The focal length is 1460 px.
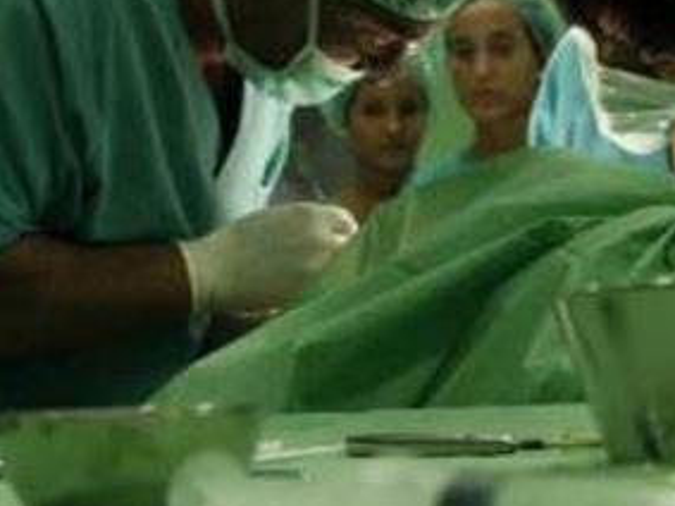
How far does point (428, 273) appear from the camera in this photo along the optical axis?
3.89ft

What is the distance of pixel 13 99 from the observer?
1312mm

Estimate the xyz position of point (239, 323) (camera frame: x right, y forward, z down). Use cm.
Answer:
(-10, 160, 8)

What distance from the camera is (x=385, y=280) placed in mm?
1206

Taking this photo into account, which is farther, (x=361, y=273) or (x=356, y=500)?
(x=361, y=273)

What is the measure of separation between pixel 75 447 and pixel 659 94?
1.62 meters

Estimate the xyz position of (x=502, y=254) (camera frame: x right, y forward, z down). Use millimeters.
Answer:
(134, 1176, 1)

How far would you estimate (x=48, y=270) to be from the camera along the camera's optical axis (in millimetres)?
1310

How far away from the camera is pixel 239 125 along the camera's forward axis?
5.79 feet

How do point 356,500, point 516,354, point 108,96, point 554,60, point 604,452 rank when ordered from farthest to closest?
1. point 554,60
2. point 108,96
3. point 516,354
4. point 604,452
5. point 356,500

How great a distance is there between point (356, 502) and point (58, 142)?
101 cm

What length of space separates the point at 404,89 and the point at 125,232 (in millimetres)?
1434

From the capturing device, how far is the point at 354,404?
1.18m

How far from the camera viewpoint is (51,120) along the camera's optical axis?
1346 mm

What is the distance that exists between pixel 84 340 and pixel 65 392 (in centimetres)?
8

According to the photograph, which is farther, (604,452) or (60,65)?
(60,65)

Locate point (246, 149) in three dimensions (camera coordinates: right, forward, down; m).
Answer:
(-0.11, 1.79, -0.13)

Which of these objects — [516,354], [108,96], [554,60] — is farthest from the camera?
[554,60]

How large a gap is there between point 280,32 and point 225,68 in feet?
0.26

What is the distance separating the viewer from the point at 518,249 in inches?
46.5

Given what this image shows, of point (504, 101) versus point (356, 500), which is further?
point (504, 101)

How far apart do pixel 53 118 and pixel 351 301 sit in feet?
1.13

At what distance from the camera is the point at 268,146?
6.15 feet
